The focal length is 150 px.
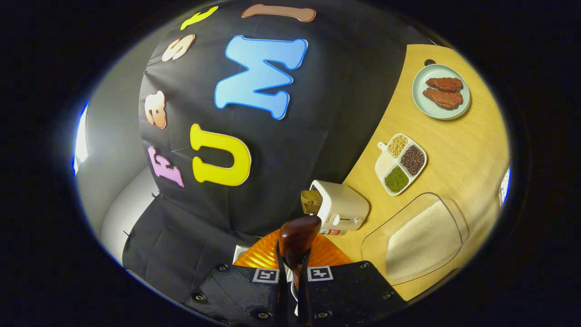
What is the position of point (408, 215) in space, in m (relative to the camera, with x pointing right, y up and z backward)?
(0.294, -0.140, -0.256)

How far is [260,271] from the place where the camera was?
6.0 cm

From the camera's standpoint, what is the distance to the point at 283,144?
0.550m

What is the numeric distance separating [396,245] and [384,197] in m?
0.181

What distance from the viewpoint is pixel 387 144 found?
0.389 metres

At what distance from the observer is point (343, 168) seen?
59.3 centimetres

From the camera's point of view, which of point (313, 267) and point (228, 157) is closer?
point (313, 267)

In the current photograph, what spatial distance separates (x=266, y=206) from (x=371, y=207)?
52.8cm

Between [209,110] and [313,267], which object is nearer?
[313,267]

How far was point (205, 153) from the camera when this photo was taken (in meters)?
0.589

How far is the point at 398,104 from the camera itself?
1.121 ft

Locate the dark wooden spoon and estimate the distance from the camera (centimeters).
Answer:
(297, 236), 8.3 centimeters

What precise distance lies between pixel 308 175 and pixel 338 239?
0.351 m

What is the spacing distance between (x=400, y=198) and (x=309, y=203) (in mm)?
286

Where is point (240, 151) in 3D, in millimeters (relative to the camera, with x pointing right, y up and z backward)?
(-213, 67, -576)

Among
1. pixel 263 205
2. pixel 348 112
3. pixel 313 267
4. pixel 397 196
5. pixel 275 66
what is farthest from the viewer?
pixel 263 205

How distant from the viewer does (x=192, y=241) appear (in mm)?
734

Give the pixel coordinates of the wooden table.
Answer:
[458,141]

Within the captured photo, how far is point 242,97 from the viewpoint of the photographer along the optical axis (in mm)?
446
